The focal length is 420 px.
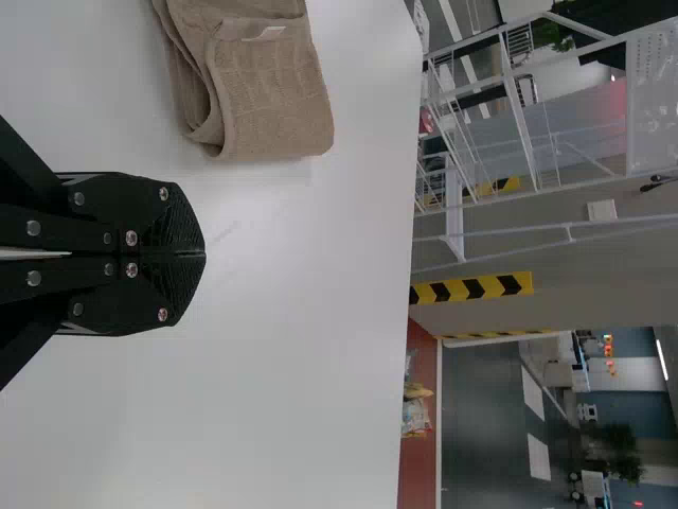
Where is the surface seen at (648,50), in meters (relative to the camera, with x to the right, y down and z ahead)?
(0.905, -0.600, 1.228)

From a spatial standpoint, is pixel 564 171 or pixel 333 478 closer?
pixel 333 478

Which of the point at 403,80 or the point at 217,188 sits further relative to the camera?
the point at 403,80

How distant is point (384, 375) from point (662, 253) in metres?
1.922

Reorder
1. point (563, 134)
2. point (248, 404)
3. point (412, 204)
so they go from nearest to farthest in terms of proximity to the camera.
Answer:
point (248, 404) → point (412, 204) → point (563, 134)

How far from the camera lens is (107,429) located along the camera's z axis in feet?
0.788

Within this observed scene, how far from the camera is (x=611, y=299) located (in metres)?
2.157

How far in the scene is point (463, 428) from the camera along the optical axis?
3.390m

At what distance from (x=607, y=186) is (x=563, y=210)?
239 mm

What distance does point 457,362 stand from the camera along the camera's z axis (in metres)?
3.495

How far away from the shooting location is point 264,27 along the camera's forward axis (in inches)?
14.09

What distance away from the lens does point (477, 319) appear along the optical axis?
2.631 meters

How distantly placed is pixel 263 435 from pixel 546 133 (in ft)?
8.591

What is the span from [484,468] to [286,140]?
4.142m

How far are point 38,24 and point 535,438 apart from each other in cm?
734.6

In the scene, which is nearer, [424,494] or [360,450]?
[360,450]

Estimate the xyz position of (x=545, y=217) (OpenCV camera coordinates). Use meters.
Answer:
(1.080, -0.184, 2.231)

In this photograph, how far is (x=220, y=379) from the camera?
31.5cm

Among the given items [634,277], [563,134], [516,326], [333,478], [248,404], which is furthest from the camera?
[516,326]

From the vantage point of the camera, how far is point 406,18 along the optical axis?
0.872m

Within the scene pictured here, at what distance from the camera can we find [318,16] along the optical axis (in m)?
0.540

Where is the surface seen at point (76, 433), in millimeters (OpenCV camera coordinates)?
(-146, 99, 226)

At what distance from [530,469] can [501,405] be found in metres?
1.649
